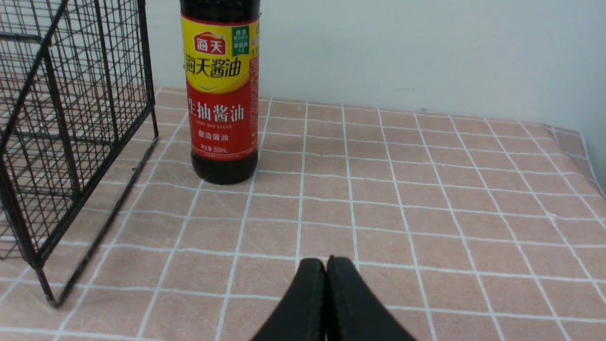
What distance separates the spot at (175, 153) from the camera? Give it in metres. 0.459 metres
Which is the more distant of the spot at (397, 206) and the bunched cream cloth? I can't spot any bunched cream cloth.
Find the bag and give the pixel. The camera can't see the bag from here.
Can you measure the spot at (267, 260) to the bottle at (220, 95)? Give it in metres. 0.138 metres
closest to cam between the spot at (330, 57) and the spot at (151, 305)? the spot at (151, 305)
